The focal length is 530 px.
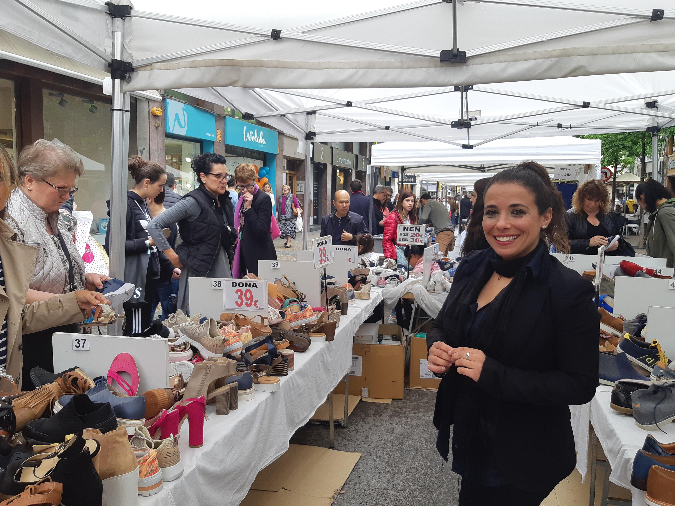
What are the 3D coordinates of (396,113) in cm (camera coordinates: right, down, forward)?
(69, -164, 622)

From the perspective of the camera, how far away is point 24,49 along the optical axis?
5751 millimetres

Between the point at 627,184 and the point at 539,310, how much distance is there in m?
33.8

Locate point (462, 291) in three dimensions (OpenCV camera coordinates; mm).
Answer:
(405, 124, 1722)

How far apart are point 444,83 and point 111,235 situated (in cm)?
227

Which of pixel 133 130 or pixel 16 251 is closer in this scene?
pixel 16 251

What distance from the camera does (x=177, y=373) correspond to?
2.21 m

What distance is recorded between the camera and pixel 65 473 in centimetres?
119

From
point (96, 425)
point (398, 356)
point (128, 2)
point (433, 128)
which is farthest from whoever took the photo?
point (433, 128)

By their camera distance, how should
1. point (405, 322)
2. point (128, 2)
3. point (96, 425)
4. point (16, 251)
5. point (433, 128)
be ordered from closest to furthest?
point (96, 425) → point (16, 251) → point (128, 2) → point (405, 322) → point (433, 128)

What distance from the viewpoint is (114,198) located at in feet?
10.6

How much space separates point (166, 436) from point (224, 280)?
128 cm

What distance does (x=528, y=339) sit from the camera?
59.1 inches

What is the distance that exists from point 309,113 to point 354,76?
331cm

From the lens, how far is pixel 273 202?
14269 millimetres

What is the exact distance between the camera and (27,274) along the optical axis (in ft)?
6.63

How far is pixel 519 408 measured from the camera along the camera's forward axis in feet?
5.07

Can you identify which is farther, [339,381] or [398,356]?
[398,356]

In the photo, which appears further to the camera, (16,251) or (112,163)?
(112,163)

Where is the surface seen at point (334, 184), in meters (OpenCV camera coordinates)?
(-0.13, -3.19, 24.46)

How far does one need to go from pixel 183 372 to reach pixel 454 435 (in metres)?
1.19

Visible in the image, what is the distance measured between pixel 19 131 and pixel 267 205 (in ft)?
12.6

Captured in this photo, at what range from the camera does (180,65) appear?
10.5ft
